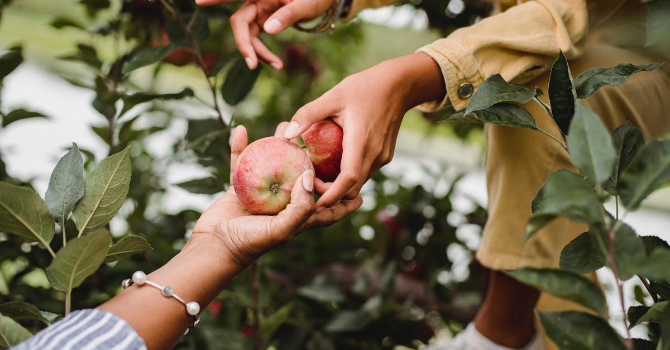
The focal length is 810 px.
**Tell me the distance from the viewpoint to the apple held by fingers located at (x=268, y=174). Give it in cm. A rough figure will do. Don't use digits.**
seventy-nine centimetres

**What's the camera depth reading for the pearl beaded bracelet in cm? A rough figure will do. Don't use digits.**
sixty-six centimetres

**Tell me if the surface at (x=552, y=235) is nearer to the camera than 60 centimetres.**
no

